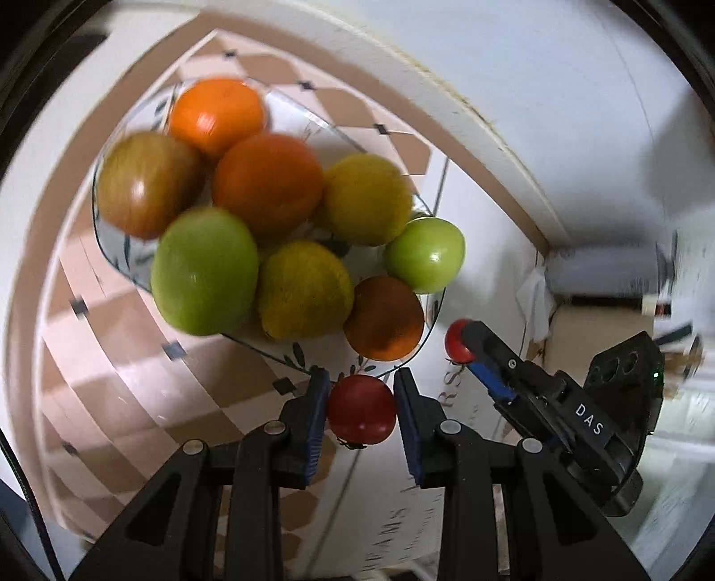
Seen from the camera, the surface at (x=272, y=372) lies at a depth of 0.186 m.
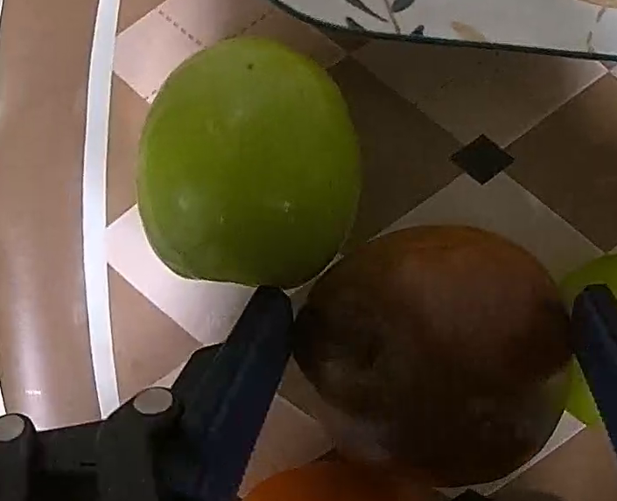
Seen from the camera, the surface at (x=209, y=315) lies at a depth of 0.167 m.
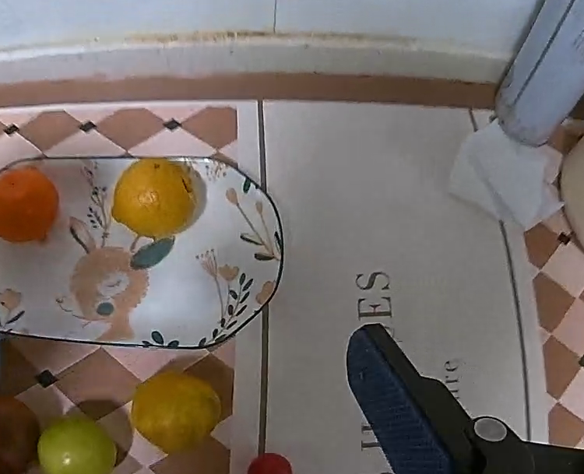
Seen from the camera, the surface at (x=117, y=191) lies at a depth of 0.339 m.
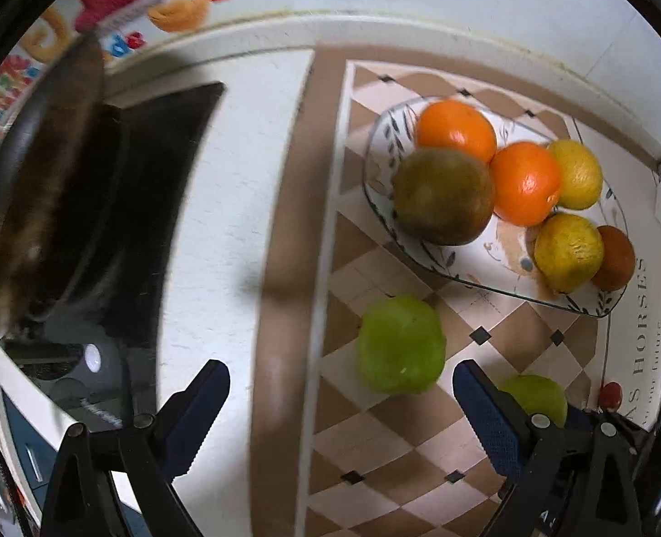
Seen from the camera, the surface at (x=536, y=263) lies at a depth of 0.181 m.
